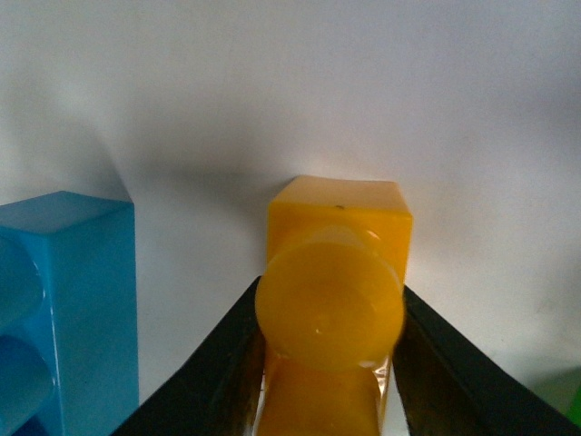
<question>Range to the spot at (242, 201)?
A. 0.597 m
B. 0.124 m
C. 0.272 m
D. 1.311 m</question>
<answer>B. 0.124 m</answer>
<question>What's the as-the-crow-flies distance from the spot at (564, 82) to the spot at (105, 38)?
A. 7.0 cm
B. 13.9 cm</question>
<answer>B. 13.9 cm</answer>
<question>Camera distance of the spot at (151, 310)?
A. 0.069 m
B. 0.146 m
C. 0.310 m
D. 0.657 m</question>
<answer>B. 0.146 m</answer>
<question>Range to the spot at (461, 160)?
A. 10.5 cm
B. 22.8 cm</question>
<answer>A. 10.5 cm</answer>
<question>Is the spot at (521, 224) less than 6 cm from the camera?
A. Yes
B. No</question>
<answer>B. No</answer>
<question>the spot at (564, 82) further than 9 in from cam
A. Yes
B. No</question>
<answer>B. No</answer>
